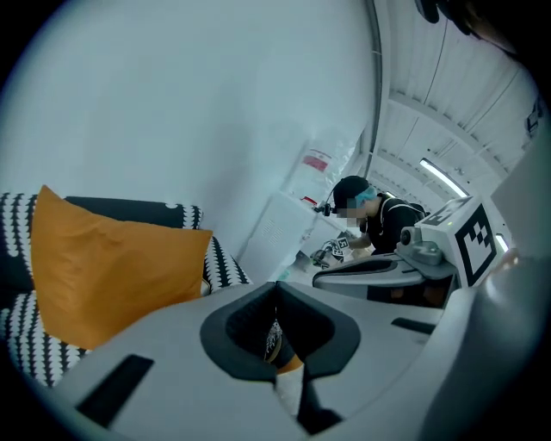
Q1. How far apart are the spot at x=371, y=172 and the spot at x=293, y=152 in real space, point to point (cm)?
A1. I'd say 558.9 centimeters.

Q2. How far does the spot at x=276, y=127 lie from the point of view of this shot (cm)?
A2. The camera is 61.0 centimeters from the spot at x=276, y=127.

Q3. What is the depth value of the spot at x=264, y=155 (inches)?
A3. The spot at x=264, y=155 sits about 26.5 inches away.

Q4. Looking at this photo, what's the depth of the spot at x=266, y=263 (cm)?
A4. 91.8 centimeters.

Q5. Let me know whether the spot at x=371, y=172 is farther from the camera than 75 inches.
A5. Yes.

